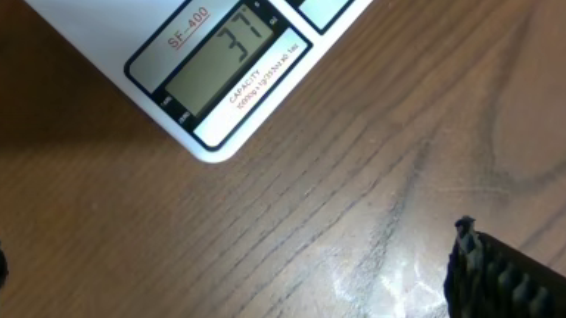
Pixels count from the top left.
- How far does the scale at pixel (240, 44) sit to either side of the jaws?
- 0.2 inches to the right
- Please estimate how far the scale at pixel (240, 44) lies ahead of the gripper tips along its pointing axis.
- 5.1 inches
